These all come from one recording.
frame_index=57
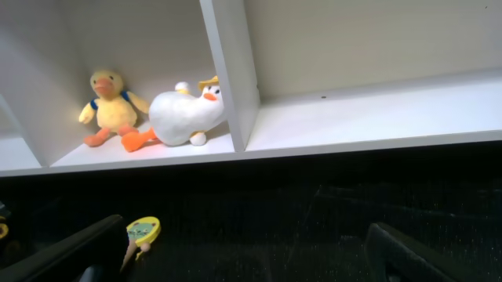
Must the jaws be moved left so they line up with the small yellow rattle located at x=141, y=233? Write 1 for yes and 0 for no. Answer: 1
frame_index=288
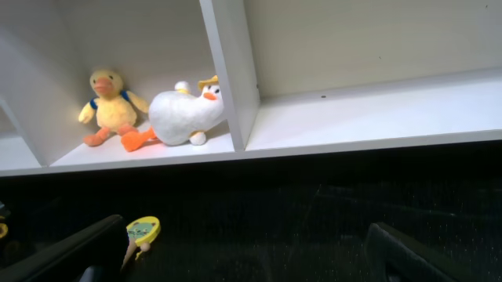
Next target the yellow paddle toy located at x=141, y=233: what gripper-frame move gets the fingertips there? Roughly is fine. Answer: To get to the yellow paddle toy located at x=141, y=233: 14 cm left, 19 cm down and 16 cm forward.
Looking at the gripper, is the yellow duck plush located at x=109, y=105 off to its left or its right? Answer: Easy: left.
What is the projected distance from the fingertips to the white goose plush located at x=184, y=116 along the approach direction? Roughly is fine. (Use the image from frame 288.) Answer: Estimated 24 cm.
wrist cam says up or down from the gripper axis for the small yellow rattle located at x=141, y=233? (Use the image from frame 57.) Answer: Down, as the camera sees it.
